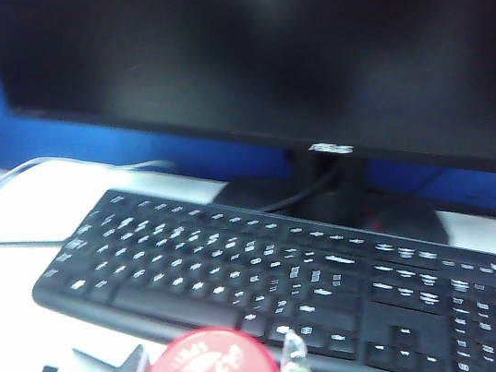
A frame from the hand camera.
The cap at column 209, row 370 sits 10 mm from the gripper's fingertips.
